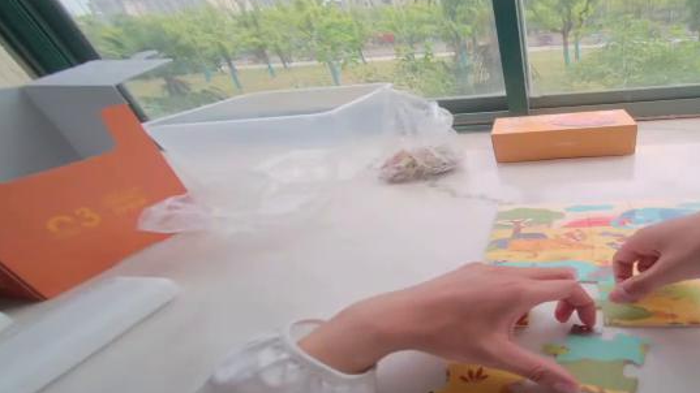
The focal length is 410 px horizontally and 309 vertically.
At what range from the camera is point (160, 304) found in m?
0.464

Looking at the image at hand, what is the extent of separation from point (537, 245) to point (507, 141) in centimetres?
29.1

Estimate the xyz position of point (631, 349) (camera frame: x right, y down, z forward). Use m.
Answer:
(0.181, 0.139, 0.228)

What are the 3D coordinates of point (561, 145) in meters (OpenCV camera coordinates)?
(0.310, -0.108, 0.569)

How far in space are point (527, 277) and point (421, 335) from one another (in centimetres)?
8.5

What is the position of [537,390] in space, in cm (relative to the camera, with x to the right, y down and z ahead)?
(11.0, 16.1, 22.8)

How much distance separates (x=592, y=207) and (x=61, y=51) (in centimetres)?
108.6

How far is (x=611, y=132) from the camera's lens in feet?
1.757

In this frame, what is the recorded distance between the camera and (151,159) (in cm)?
62.3

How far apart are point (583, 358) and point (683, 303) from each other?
0.327 ft

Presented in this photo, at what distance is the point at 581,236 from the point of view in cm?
36.9

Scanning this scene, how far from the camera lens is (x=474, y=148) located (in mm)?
719

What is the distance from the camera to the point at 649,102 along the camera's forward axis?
2.173 ft

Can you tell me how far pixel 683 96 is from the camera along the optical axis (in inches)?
24.94

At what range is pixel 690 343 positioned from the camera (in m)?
0.213

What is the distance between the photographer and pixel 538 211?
1.458ft
